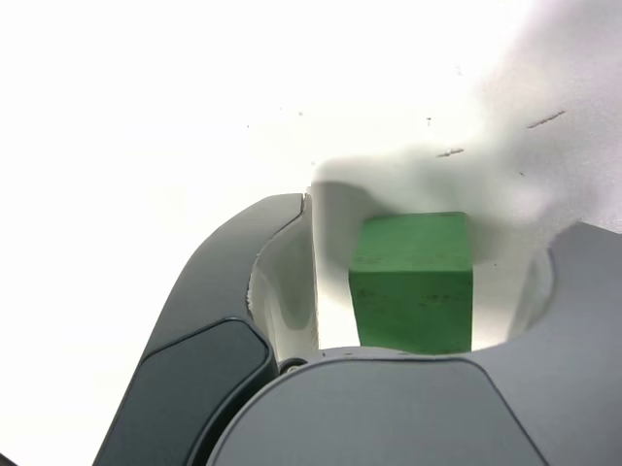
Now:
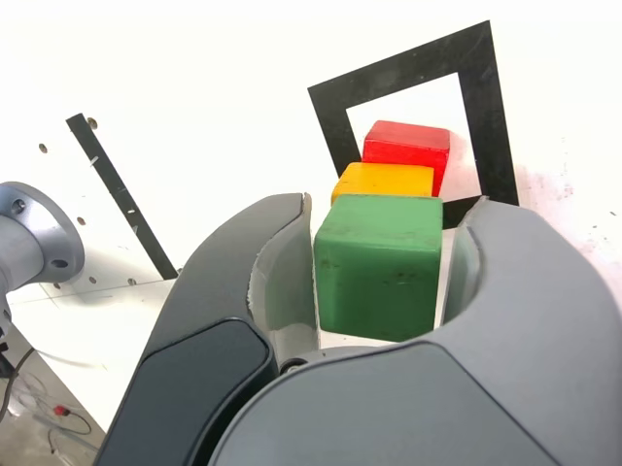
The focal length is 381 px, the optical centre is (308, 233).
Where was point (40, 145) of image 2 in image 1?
out of view
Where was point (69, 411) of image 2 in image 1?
out of view
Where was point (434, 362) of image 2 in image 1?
on the gripper
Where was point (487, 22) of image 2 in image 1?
out of view
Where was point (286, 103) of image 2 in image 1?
out of view
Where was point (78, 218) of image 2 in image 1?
out of view
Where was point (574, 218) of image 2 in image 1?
out of view
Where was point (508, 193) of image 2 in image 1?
out of view
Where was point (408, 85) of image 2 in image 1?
out of view
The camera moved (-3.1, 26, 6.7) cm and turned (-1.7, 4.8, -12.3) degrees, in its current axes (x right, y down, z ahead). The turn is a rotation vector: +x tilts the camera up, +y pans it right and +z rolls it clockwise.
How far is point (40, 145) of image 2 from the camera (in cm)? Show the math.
In image 1: out of view, so can't triangulate
Depth ≈ 30.7 cm
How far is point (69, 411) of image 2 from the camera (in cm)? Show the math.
In image 1: out of view, so can't triangulate
Depth ≈ 243.4 cm
